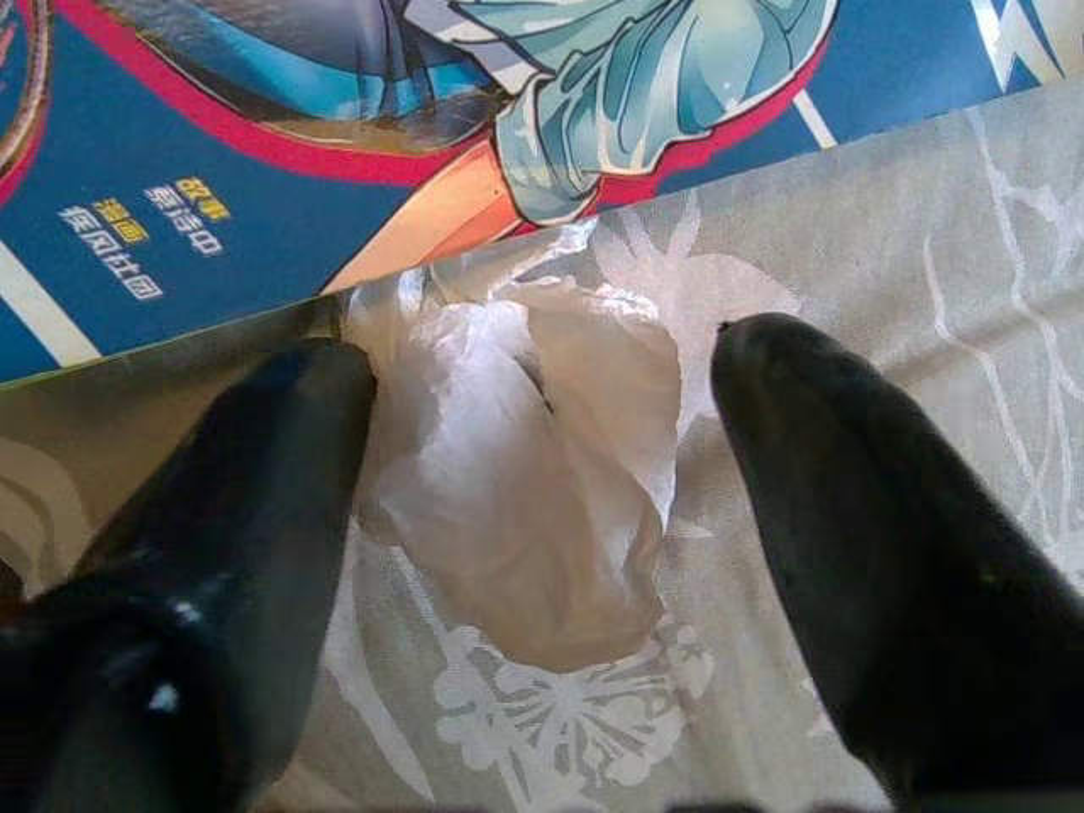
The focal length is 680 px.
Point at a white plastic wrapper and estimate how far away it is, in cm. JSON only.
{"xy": [517, 475], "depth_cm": 9.9}
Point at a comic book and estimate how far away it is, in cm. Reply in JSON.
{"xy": [215, 161], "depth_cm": 8.2}
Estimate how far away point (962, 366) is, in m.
0.154
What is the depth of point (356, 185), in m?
0.089
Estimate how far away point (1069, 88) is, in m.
0.142
